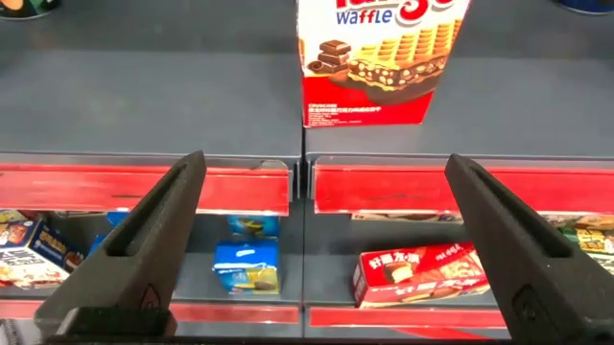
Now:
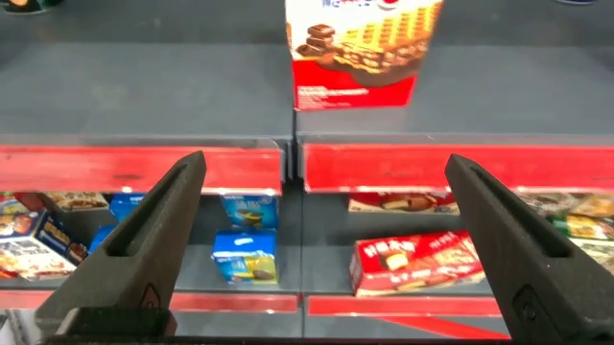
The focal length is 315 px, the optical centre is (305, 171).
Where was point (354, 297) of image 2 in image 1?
[357, 308]
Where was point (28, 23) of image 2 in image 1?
[23, 28]
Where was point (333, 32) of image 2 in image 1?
[348, 48]
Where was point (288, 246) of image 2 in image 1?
[289, 255]
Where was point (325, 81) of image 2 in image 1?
[337, 99]
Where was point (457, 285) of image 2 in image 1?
[461, 296]
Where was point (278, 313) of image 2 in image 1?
[278, 324]
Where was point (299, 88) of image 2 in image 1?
[310, 105]
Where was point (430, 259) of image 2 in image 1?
[436, 272]
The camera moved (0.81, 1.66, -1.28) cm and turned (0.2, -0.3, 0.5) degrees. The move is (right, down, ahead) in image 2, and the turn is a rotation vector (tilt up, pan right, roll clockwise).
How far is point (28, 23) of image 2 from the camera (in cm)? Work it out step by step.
In image 1: (23, 28)
Lens distortion: small
Without the rotation = (23, 28) rotated by (-0.2, 0.3, -0.5) degrees = (25, 32)
Disparity in y = 32 - 23 = 9 px, too small to triangulate
Depth by eye ≈ 35.9 cm
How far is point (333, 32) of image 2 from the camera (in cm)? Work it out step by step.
In image 1: (348, 48)
Lens distortion: small
Without the rotation = (348, 48) rotated by (-0.2, 0.3, -0.5) degrees = (349, 49)
Disparity in y = 49 - 32 = 17 px
Pixels from centre = 49 - 171 = -122 px
Depth = (focal length × move down - pixels from centre × move ahead) / disparity = (315 × 1.66 - (-122) × (-1.28)) / 17 = (522.9 - 156.16) / 17 = 366.74 / 17 = 21.6 cm
